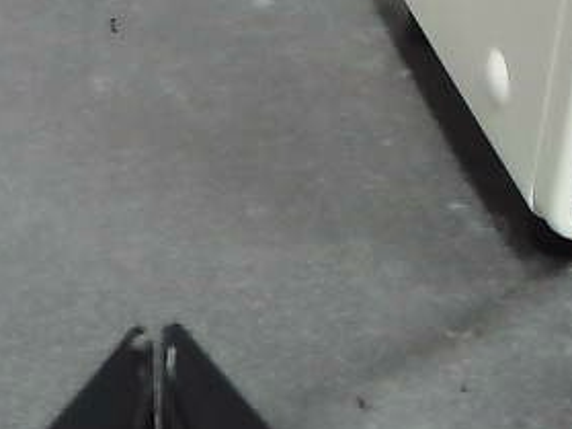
Query: Depth order question: does the surface at (532, 393) come after the surface at (242, 403) going away from the camera? True or false?
Result: True
Query: The surface at (228, 352) — depth?
Result: The surface at (228, 352) appears at a camera distance of 28.0 cm.
Query: Which is more close to camera, the surface at (21, 5) or the surface at (527, 152)?
Result: From the camera's viewpoint, the closer of the surface at (21, 5) and the surface at (527, 152) is the surface at (527, 152).
Query: What is the direct line distance between the surface at (400, 384) and the surface at (242, 403)?
Result: Measured in 3D, the distance from the surface at (400, 384) to the surface at (242, 403) is 17.9 cm.
